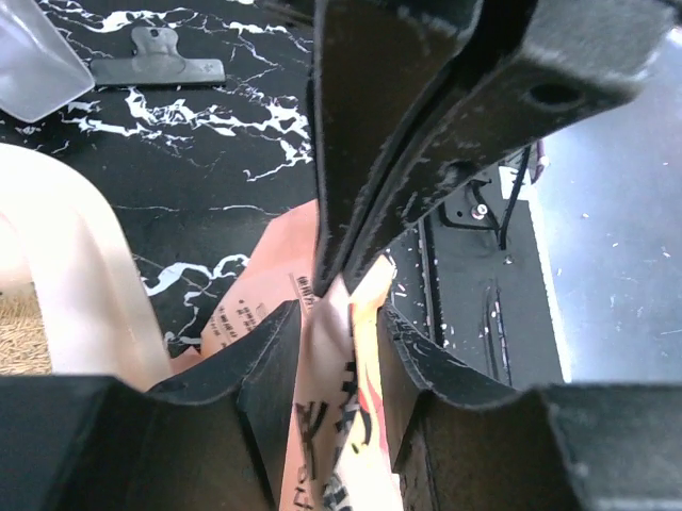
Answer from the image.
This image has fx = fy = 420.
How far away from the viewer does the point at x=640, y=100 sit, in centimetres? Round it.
56
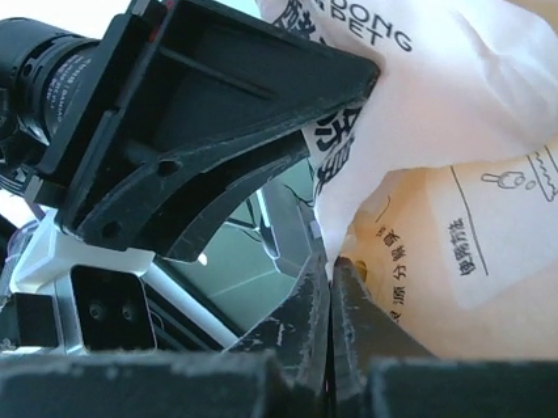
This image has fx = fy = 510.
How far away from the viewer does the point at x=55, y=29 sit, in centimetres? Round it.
26
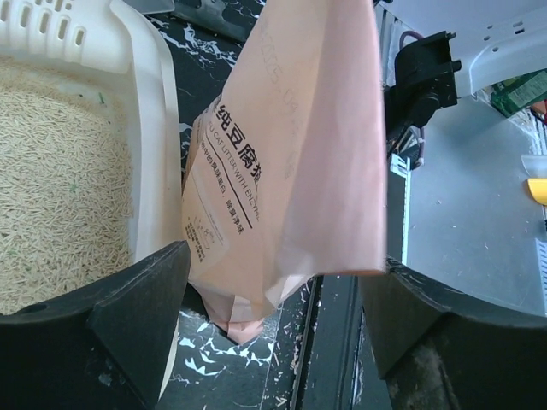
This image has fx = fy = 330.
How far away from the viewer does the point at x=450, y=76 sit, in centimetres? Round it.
38
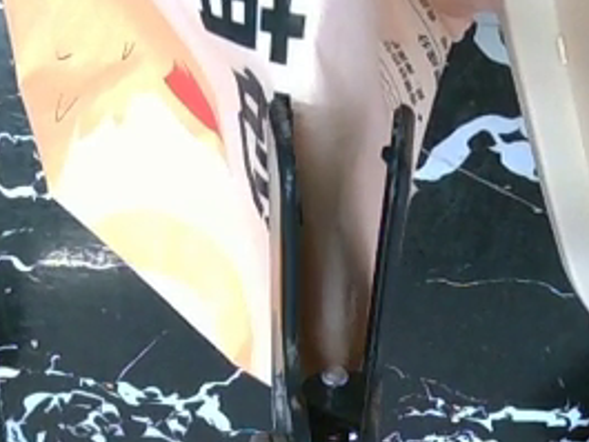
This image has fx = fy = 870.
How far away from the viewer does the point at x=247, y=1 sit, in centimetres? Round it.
14
